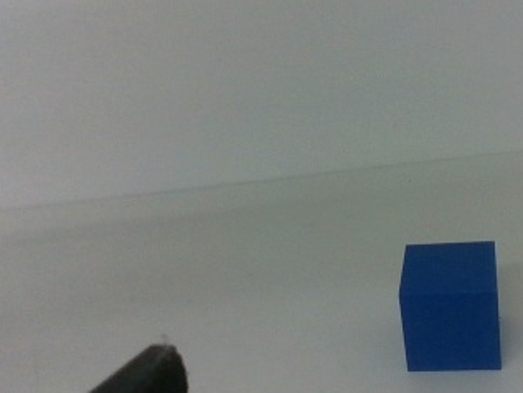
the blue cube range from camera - 14.5 in
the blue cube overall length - 2.6 in
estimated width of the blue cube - 1.9 in
